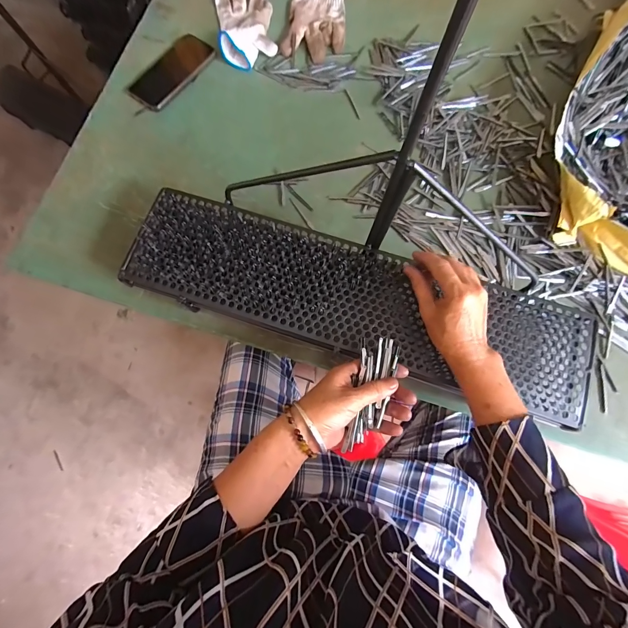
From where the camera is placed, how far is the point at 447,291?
32.2cm

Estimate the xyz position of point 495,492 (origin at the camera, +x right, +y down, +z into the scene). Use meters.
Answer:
(0.175, 0.172, 0.302)

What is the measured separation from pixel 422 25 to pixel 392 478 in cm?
79.8

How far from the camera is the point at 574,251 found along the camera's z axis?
1.583 feet

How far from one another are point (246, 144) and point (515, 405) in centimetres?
54.1

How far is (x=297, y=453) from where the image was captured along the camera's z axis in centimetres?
31.1

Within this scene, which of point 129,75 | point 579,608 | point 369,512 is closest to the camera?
point 579,608

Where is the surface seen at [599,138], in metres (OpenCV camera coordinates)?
(0.447, -0.275, 0.491)

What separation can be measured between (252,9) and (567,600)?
0.927 metres

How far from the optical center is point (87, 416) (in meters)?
1.077

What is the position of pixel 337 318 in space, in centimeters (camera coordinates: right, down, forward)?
(3.0, 0.6, 39.6)

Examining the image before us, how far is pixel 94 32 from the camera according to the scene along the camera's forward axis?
1.199m

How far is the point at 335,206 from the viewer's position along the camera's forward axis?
51.4 cm

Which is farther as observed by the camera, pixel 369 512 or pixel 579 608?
pixel 369 512

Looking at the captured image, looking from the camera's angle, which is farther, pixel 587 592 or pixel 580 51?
pixel 580 51

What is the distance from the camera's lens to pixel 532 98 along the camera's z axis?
1.837 ft

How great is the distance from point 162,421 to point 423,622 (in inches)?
39.09

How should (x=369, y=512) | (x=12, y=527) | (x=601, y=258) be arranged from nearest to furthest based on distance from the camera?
1. (x=369, y=512)
2. (x=601, y=258)
3. (x=12, y=527)

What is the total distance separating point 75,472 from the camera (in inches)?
40.33

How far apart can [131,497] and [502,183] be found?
1.311 metres

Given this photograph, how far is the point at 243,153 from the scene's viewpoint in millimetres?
529

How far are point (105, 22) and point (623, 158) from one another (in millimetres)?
1665

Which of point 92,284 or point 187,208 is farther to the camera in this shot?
point 92,284
